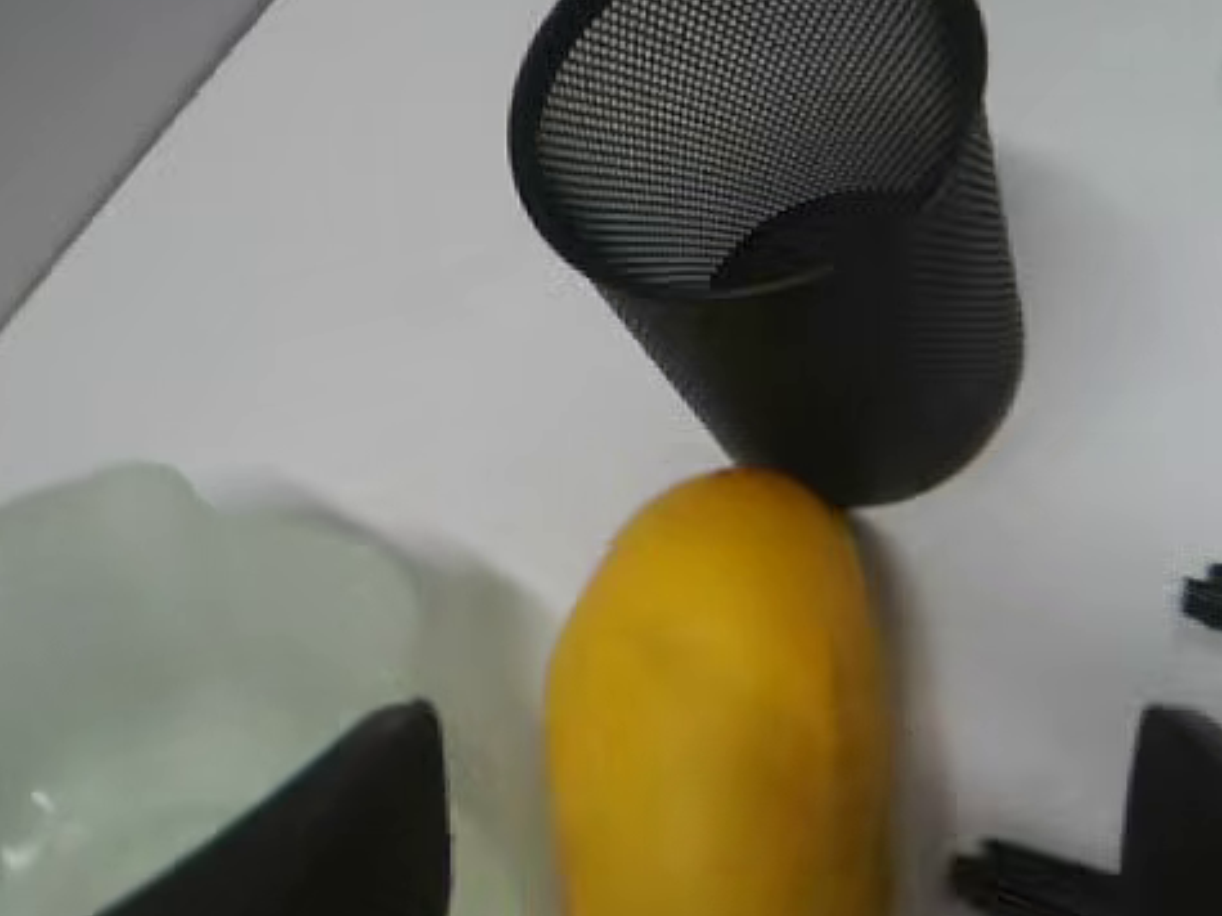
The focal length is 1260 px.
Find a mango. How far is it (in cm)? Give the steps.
Position in the image: (713, 788)
Endpoints: (551, 795), (893, 795)
Apparent size = 893 - 551 = 342 px
Physical size ≈ 6.2 cm
Depth = focal length · physical size / apparent size = 1260 · 6.2 / 342 = 22.8 cm
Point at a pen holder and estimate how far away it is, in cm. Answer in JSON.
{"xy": [778, 196], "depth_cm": 29.3}
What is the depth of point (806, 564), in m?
0.234
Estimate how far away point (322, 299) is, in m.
0.344
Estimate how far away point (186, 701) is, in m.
0.298
